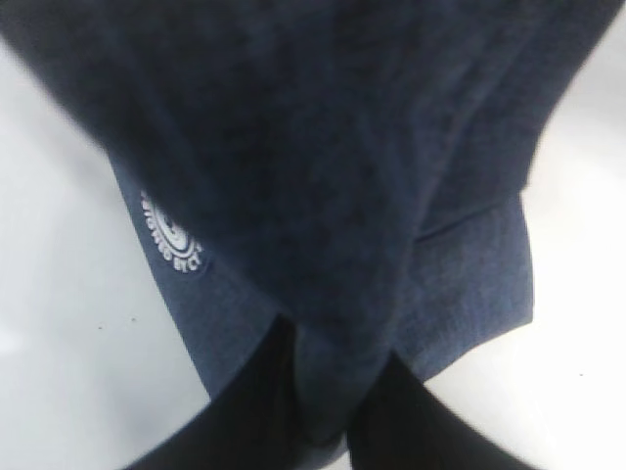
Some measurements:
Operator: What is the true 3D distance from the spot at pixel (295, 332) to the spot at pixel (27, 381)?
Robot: 139 mm
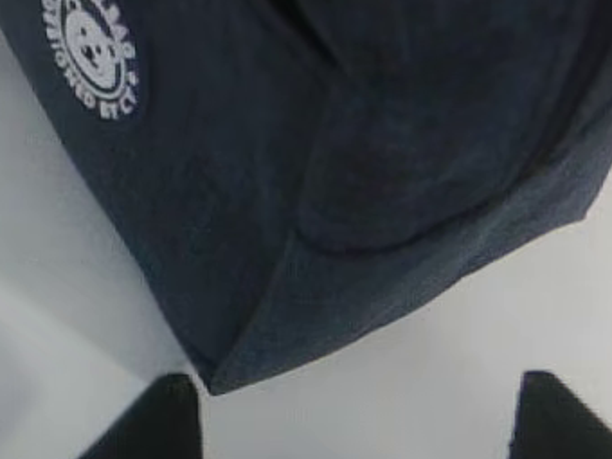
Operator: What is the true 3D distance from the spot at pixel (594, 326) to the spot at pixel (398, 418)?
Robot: 69 mm
